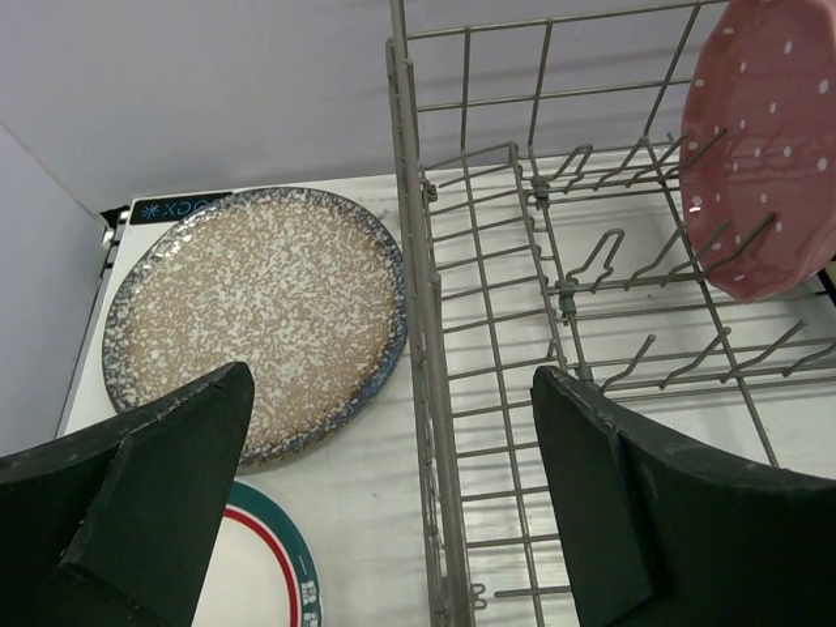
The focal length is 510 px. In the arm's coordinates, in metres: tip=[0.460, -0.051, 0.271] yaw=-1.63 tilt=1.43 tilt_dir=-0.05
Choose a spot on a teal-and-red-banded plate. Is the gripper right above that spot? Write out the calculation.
Teal-and-red-banded plate: pixel (263, 581)
Where the gripper would land: (425, 525)
Error right in the image ≈ -0.113 m
Error up in the image ≈ -0.037 m
Image right, in the arm's axes = (cos(yaw), sin(yaw)) = (cos(-1.63), sin(-1.63)) = (-0.059, -0.998)
Image up, in the arm's axes = (-sin(yaw), cos(yaw)) = (0.998, -0.059)
Move = error right × image right + error up × image up = -0.113 × (-0.059, -0.998) + (-0.037) × (0.998, -0.059) = (-0.030, 0.115) m
Target = tip + move = (0.460, -0.051) + (-0.030, 0.115) = (0.430, 0.064) m
Length of the move = √((-0.030)² + 0.115²) = 0.119 m
Lined up (within 0.02 m)? 0.119 ≥ 0.02, so no
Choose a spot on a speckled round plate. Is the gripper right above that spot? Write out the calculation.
Speckled round plate: pixel (280, 280)
Where the gripper would land: (425, 525)
Error right in the image ≈ -0.131 m
Error up in the image ≈ 0.213 m
Image right, in the arm's axes = (cos(yaw), sin(yaw)) = (cos(-1.63), sin(-1.63)) = (-0.059, -0.998)
Image up, in the arm's axes = (-sin(yaw), cos(yaw)) = (0.998, -0.059)
Move = error right × image right + error up × image up = -0.131 × (-0.059, -0.998) + 0.213 × (0.998, -0.059) = (0.220, 0.118) m
Target = tip + move = (0.460, -0.051) + (0.220, 0.118) = (0.680, 0.067) m
Length of the move = √(0.220² + 0.118²) = 0.250 m
Lined up (within 0.02 m)? 0.250 ≥ 0.02, so no
